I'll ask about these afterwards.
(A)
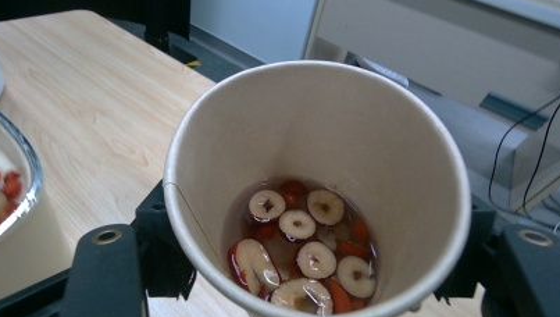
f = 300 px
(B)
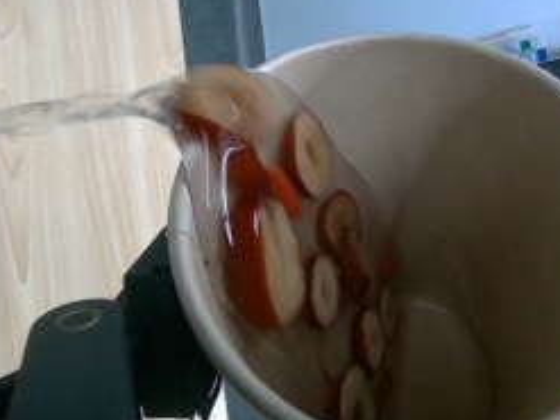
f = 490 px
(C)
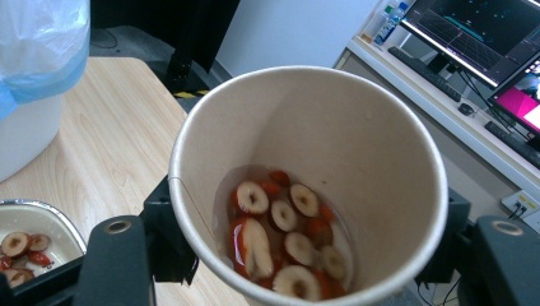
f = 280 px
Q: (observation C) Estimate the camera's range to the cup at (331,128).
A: roughly 0.111 meters
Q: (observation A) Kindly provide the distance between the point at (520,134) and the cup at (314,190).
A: roughly 2.184 meters
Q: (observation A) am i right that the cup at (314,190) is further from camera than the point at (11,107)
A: no
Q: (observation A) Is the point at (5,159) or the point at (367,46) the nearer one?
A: the point at (5,159)
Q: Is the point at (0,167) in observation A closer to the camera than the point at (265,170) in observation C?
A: no
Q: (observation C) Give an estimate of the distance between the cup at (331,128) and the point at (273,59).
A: roughly 1.616 meters
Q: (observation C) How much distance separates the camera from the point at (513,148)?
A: roughly 1.173 meters
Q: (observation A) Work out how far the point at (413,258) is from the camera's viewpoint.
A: roughly 0.079 meters
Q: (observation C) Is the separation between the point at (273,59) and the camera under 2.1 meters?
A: yes
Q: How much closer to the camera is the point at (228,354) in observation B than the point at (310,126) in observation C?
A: 0.052 meters
